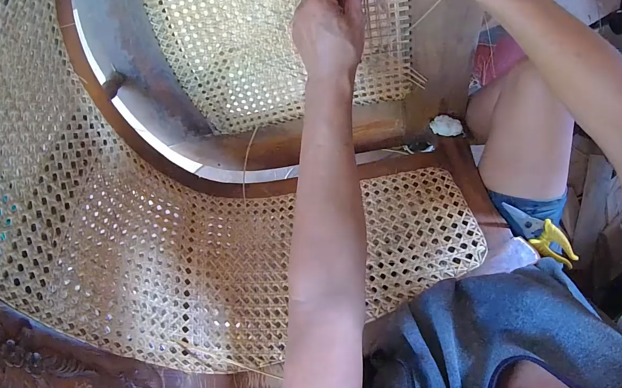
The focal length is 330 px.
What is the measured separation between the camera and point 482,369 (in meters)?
0.221

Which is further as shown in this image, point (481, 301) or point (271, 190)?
point (271, 190)

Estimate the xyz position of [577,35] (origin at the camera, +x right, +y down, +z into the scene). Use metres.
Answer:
(0.203, -0.126, 0.170)

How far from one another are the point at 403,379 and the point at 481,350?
0.075 m

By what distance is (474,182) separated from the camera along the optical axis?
17.66 inches

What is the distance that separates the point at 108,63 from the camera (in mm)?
390

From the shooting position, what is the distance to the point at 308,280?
0.301m

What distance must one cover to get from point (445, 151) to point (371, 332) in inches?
12.00

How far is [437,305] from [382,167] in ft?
0.843

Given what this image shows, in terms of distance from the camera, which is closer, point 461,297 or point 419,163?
point 461,297

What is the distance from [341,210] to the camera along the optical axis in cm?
31.0

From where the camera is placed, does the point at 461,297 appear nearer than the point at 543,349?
No

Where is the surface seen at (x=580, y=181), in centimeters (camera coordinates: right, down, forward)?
(82.7, -2.8, 76.5)

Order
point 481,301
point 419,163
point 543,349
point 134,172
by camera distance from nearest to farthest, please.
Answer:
point 543,349 < point 481,301 < point 134,172 < point 419,163

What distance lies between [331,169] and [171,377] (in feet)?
1.100

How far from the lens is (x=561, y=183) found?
1.199 ft

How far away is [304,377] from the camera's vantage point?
238mm

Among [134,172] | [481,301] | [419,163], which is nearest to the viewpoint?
[481,301]

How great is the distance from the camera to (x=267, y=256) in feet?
1.523

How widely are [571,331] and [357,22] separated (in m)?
0.349

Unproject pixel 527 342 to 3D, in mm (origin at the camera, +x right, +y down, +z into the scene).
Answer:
(174, 132, 211)

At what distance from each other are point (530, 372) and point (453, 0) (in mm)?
425

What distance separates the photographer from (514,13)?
0.199 meters
